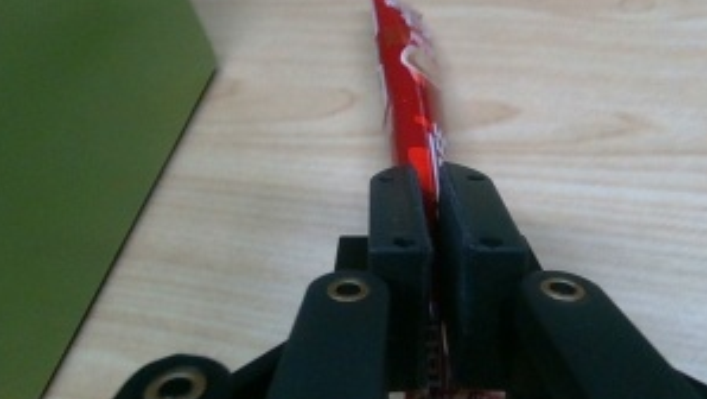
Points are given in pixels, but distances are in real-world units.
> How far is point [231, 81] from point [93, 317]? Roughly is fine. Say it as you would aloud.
Nine centimetres.
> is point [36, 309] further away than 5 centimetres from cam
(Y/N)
Y.
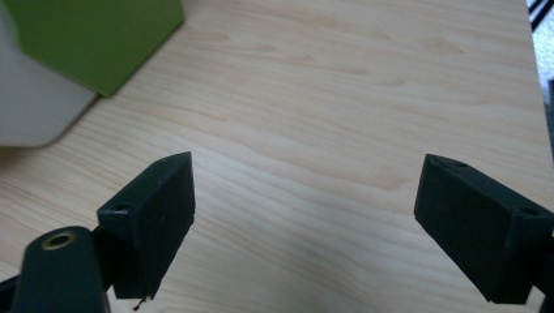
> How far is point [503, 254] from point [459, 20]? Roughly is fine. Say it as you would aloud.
Thirty-one centimetres.
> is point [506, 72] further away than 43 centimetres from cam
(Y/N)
N.
